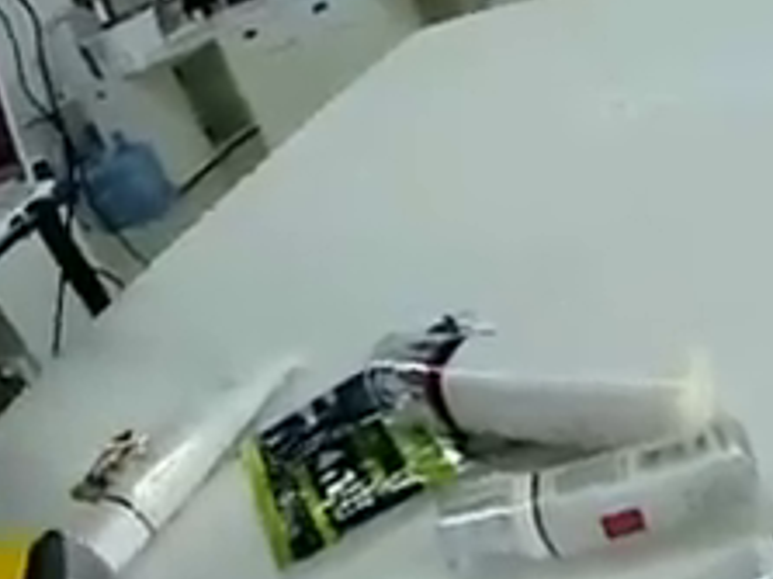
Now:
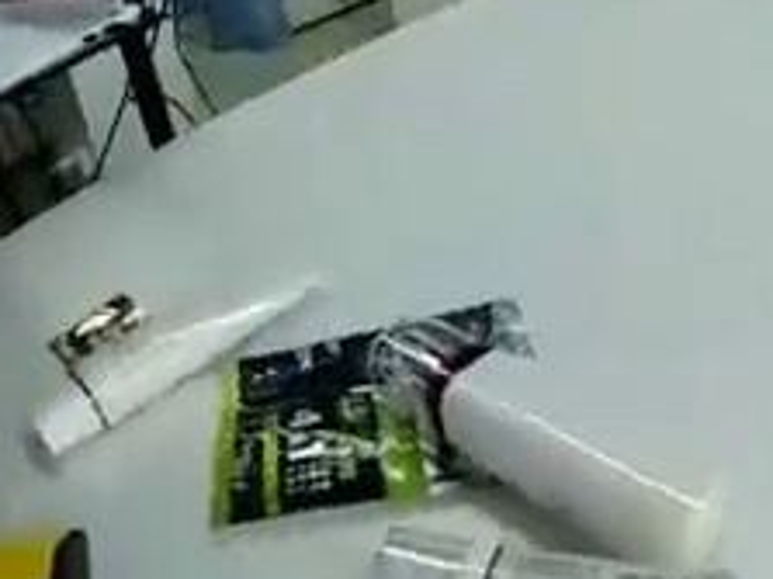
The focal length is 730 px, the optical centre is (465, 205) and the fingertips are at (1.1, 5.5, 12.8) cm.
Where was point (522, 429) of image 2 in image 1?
[516, 386]
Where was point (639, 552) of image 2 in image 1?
[652, 435]
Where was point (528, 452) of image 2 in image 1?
[529, 401]
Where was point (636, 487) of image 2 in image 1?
[628, 391]
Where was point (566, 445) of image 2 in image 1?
[558, 383]
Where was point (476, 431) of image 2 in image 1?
[479, 405]
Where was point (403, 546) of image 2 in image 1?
[455, 512]
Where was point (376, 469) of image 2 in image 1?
[406, 475]
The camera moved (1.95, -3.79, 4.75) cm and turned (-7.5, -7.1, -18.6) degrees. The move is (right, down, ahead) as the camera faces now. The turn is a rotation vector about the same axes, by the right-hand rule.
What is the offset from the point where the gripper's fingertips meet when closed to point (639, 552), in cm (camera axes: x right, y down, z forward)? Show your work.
Match in image 1: (652, 435)
Lens distortion: too large to triangulate
Depth ≈ 22.7 cm
Right of the camera ≈ 6.0 cm
Down from the camera ≈ 12.0 cm
From the fingertips = (right, down, depth) − fingertips = (6.0, 12.0, 22.7) − (1.1, 5.5, 12.8) = (4.9, 6.5, 9.9) cm
Would the fingertips close on that exact spot? no
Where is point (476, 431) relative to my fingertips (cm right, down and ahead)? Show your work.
Match in image 1: (479, 405)
Lens distortion: small
Without the rotation = (479, 405) rotated by (7.5, 7.1, 18.6) degrees = (519, 316)
Parallax in y = 316 − 431 = -115 px
Pixels from centre = 316 − 205 = 111 px
Depth = (focal length × move down − pixels from centre × move ahead) / parallax = (730 × (-3.79) − 111 × 4.75) / (-115) = (-2766.7 − 527.25) / (-115) = -3293.95 / (-115) = 28.6 cm
Right of the camera ≈ 0.5 cm
Down from the camera ≈ 9.2 cm
From the fingertips = (right, down, depth) − fingertips = (0.5, 9.2, 28.6) − (1.1, 5.5, 12.8) = (-0.6, 3.7, 15.8) cm
Would the fingertips close on that exact spot? no
